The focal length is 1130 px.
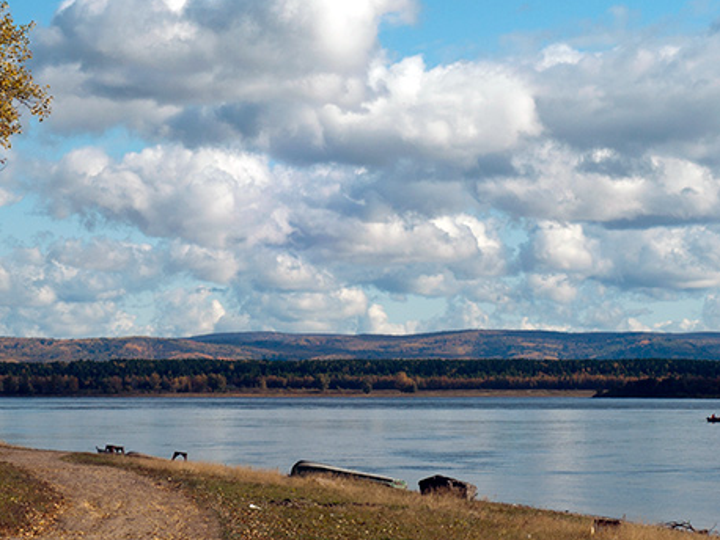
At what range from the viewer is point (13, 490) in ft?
115

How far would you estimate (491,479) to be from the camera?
68889mm

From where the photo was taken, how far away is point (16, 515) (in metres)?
29.7

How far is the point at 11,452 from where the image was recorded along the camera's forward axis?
52.6m

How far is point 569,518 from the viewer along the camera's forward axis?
135 ft

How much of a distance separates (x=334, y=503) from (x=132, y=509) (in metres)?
7.40

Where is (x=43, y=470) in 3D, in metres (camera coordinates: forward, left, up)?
(43.58, 12.01, -7.57)

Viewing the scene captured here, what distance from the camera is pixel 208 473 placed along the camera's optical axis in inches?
1845

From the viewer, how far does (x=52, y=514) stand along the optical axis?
101ft

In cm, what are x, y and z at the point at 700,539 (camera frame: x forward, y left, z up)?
(3536, -1056, -833)

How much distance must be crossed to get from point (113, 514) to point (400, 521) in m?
8.11

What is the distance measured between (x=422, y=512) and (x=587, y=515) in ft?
39.5

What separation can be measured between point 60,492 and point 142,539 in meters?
10.9

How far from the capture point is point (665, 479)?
72.4 m

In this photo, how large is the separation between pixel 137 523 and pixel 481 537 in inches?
363

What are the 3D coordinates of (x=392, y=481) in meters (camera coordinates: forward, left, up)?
(50.65, -1.45, -9.33)

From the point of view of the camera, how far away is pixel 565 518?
40.7 m

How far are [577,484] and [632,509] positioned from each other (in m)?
11.9
